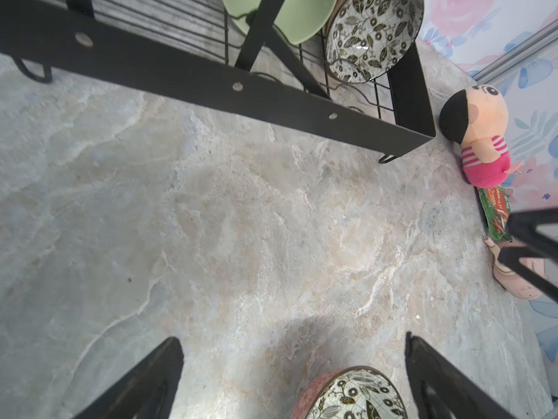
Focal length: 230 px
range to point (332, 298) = 25 cm
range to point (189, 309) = 19 cm
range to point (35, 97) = 18 cm
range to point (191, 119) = 23 cm
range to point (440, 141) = 43 cm
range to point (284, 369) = 21 cm
